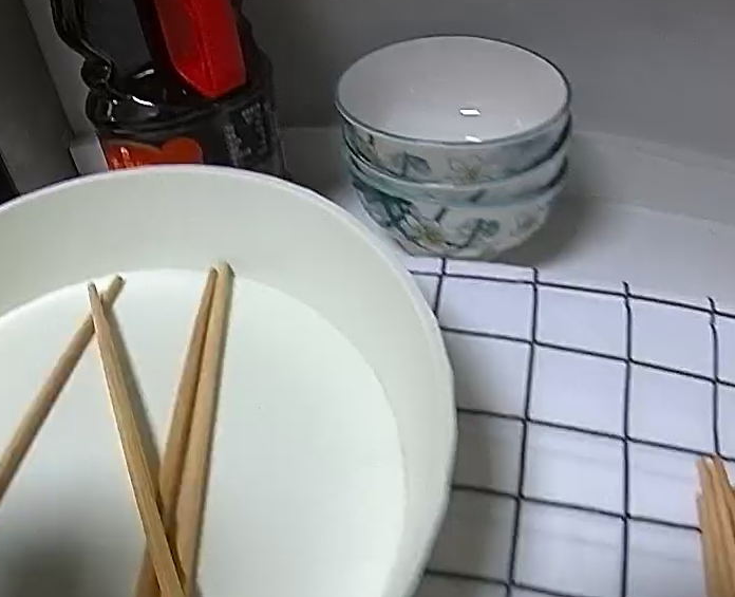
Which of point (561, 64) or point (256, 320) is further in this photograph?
point (561, 64)

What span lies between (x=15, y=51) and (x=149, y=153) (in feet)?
0.501

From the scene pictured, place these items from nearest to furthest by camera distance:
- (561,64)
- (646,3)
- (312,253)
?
(312,253) → (646,3) → (561,64)

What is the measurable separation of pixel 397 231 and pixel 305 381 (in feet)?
0.332

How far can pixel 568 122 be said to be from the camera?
0.969 feet

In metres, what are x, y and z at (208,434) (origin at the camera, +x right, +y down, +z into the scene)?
(-0.061, 0.052, 0.243)

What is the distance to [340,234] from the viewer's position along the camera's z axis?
25.2 centimetres

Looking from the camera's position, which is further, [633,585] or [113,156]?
[113,156]

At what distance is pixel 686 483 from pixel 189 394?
0.213 m

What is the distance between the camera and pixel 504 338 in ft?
0.966

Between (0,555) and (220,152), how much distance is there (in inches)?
8.33

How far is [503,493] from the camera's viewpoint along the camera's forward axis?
24.7 centimetres

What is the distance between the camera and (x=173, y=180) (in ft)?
0.955

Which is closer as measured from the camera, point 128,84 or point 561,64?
point 128,84

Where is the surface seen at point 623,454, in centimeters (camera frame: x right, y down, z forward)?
(11.2, 6.0, 26.0)

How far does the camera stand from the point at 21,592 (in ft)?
0.635

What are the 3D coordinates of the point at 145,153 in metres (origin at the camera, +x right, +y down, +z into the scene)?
(-0.105, -0.076, 0.305)

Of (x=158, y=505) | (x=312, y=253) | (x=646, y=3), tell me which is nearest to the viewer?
(x=158, y=505)

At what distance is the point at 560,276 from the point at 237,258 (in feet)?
0.514

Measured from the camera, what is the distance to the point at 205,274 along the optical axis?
312mm

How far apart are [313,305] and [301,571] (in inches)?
4.85

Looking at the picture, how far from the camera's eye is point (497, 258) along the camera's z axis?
33.8 centimetres

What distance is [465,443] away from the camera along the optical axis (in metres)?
0.265
